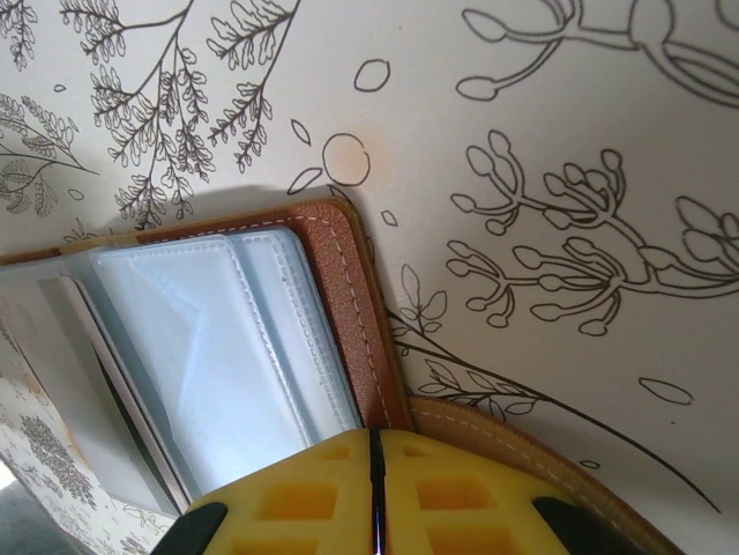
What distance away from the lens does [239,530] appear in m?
0.058

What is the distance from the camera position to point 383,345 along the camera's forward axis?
0.083 metres

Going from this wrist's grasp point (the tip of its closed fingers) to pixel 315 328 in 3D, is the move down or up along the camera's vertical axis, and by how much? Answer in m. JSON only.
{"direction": "up", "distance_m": 0.026}

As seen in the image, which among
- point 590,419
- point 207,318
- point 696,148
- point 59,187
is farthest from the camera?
point 59,187

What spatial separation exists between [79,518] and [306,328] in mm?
284

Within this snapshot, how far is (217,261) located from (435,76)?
0.051 m

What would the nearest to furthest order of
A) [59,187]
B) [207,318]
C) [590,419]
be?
[590,419]
[207,318]
[59,187]

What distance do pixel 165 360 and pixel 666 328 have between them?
0.103 meters

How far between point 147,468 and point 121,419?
19 millimetres

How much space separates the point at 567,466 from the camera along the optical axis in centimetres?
7.6

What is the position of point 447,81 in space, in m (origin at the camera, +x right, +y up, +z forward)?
(0.010, 0.026, 0.061)

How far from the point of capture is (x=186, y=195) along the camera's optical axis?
97 millimetres

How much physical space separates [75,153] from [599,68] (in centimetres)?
11.7

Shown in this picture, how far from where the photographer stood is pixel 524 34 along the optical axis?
0.178 feet

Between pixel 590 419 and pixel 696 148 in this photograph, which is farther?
pixel 590 419

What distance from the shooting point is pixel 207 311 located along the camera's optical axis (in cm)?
9.3

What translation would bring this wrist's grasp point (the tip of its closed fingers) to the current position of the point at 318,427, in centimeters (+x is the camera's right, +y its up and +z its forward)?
(-1.3, 0.4, 0.1)

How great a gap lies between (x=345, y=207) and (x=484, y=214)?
24 mm

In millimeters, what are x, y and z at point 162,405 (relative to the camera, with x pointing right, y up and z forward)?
(-56, -34, 120)

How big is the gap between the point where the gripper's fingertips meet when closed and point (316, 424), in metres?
0.014

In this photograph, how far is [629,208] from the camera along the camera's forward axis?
0.056 metres

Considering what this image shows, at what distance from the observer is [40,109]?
110mm

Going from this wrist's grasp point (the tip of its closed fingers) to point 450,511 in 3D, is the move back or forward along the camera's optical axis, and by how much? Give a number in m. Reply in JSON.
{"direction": "back", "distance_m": 0.032}

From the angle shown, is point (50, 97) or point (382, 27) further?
point (50, 97)

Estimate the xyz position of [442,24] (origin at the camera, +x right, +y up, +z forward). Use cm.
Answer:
(0.9, 3.3, 5.8)

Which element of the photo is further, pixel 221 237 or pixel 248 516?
pixel 221 237

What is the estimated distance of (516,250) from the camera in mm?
66
